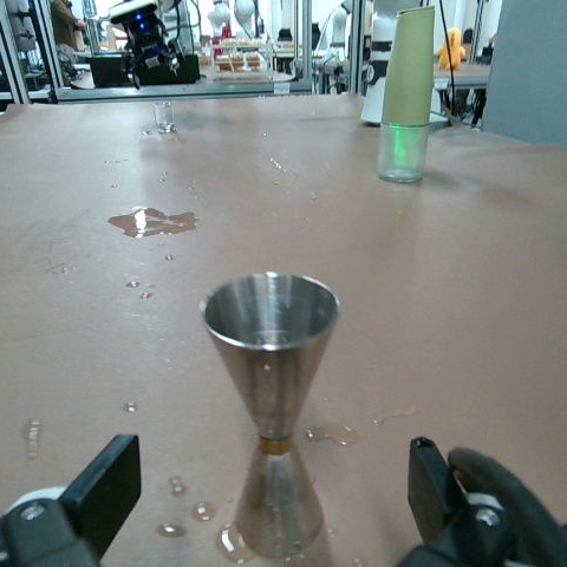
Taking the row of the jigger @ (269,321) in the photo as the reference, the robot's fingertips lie below it.
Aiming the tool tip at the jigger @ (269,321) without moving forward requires 0.3 centimeters left and 4.8 centimeters up.
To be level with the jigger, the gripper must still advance 1.5 centimeters.
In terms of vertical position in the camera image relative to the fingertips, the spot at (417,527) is further down.
